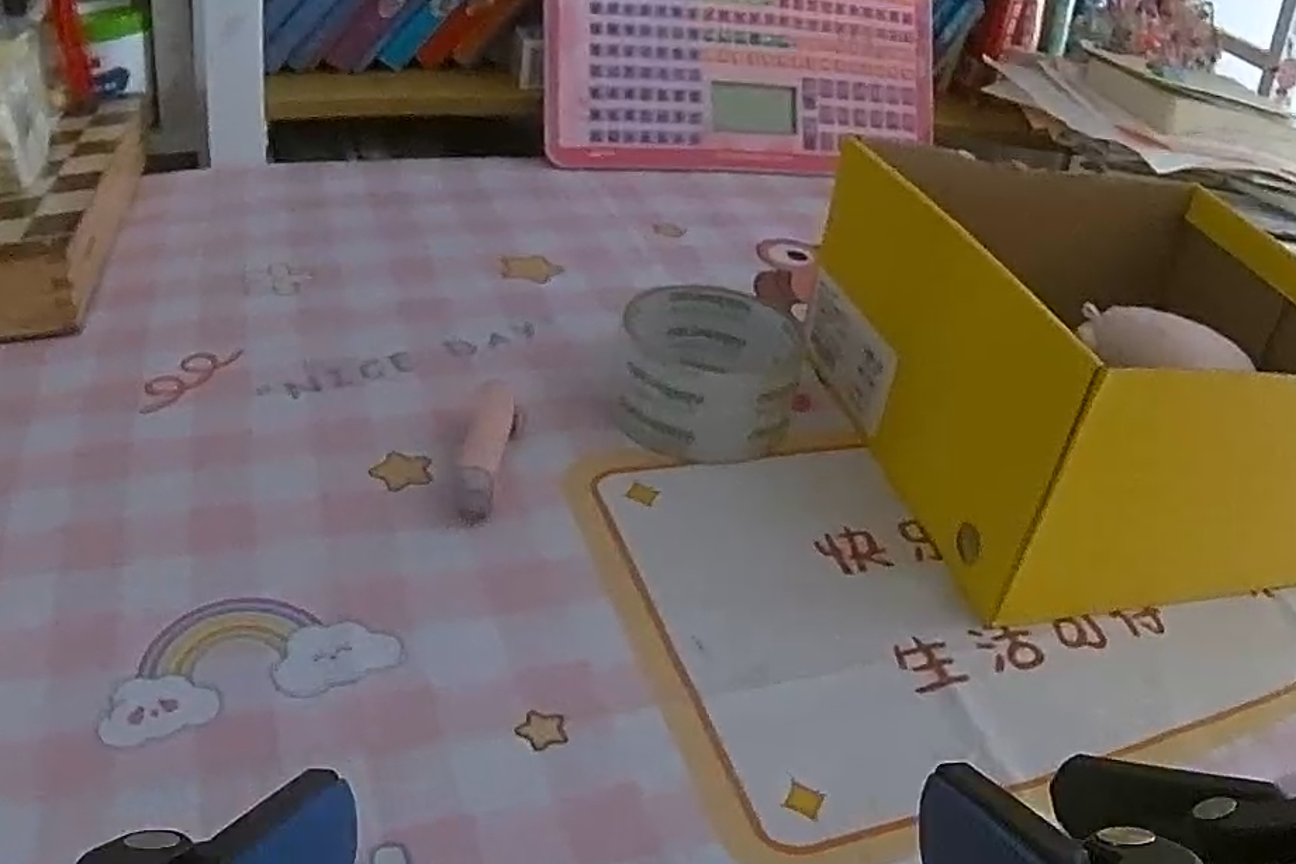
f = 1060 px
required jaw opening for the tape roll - 7.4 centimeters
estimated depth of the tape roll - 42.9 centimeters
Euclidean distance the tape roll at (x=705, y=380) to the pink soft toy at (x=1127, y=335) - 22.5 centimeters
